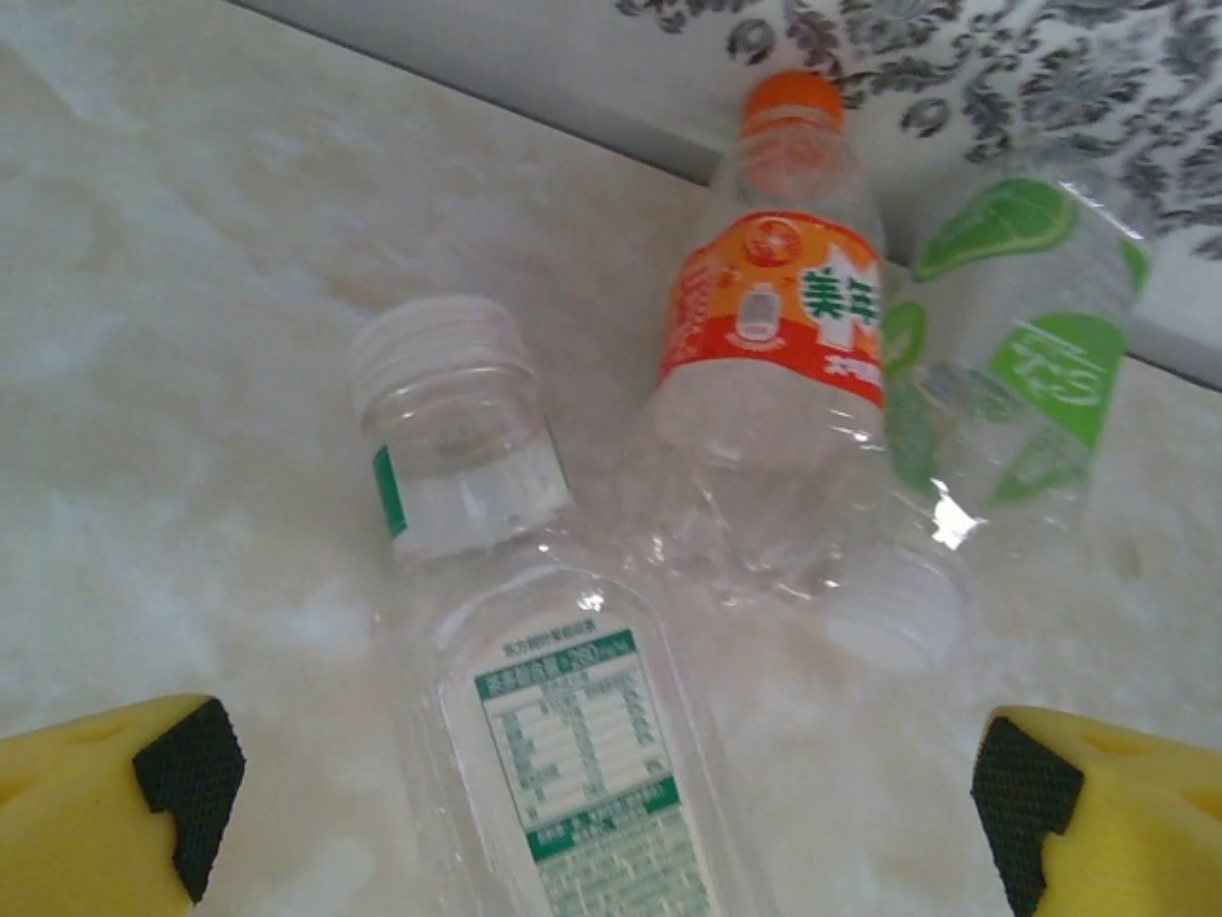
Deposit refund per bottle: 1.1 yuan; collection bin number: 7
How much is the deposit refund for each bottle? The deposit refund is 1.1 yuan per bottle.
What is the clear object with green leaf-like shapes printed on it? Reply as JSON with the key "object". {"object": "plastic bottle"}
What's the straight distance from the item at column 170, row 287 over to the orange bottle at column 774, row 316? Around 150 mm
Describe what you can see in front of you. Three clear plastic bottles, apparently empty, are on a pale, marble-patterned surface. Behind them is a white wall area with a dark floral pattern, and your two yellow fingers with black pads show at the lower corners.
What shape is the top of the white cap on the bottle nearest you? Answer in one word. Round
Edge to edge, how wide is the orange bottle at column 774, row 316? Around 52 mm
